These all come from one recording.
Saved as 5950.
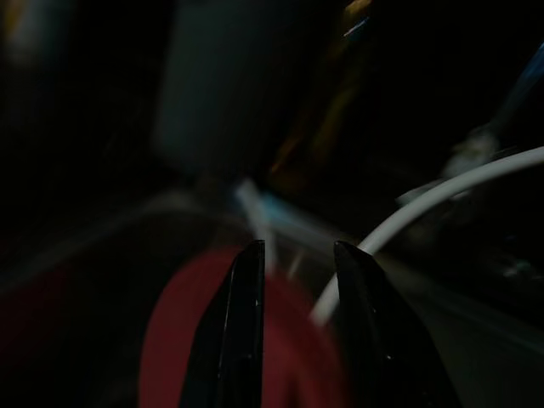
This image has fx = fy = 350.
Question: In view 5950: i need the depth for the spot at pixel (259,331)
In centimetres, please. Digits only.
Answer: 7.4

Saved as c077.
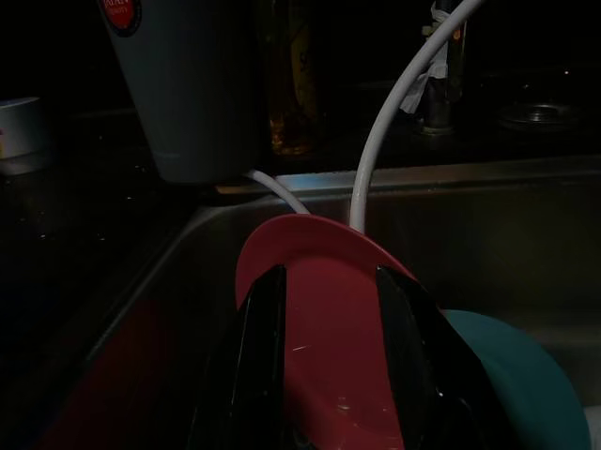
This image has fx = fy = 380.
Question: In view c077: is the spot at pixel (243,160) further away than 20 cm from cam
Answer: yes

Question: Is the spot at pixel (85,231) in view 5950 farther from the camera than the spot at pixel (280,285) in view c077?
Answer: yes

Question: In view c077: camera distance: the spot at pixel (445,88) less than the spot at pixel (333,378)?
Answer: no

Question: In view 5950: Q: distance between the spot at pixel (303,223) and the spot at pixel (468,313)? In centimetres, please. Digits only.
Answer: 17.2

